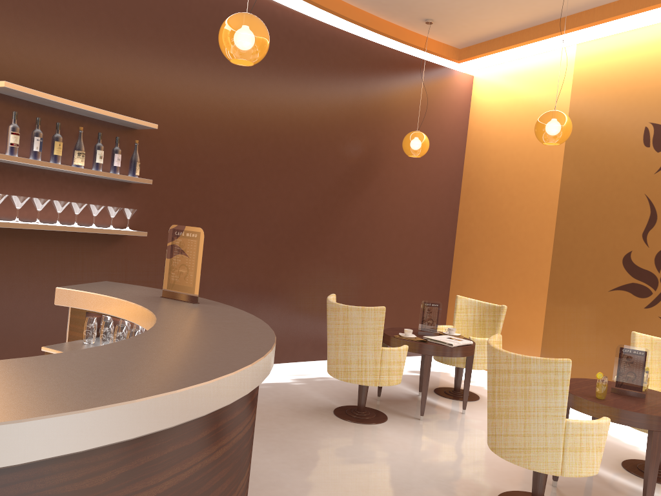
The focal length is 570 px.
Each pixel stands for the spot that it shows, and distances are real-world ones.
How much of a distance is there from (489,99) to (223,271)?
4.06 meters

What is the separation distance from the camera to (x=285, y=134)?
596 cm

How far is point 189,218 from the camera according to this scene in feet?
17.2

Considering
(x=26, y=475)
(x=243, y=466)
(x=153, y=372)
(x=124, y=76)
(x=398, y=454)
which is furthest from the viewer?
(x=124, y=76)

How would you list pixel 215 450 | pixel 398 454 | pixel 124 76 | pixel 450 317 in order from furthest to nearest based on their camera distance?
pixel 450 317
pixel 124 76
pixel 398 454
pixel 215 450

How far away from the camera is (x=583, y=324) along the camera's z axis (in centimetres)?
587

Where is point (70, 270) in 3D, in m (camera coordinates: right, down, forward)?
(-1.98, 0.17, 4.36)

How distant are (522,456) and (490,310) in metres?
3.05

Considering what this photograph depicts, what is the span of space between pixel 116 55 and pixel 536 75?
462 cm

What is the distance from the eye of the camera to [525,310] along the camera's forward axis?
651 centimetres

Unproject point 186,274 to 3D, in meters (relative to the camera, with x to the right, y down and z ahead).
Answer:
(-0.80, 0.15, 3.17)

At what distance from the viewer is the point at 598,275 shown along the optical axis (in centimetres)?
578

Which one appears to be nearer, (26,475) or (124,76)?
(26,475)

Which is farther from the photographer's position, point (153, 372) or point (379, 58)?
point (379, 58)

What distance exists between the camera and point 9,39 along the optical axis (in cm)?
377

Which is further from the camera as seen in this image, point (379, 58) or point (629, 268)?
point (379, 58)

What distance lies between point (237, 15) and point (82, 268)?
2.36 m

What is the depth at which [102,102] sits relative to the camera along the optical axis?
4.45m

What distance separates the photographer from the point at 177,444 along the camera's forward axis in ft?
5.35

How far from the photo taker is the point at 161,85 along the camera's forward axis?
4872 mm

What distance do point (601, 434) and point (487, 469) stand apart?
111cm

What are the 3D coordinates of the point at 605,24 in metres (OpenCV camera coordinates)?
(2.70, -2.19, 5.61)

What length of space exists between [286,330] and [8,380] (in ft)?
15.7
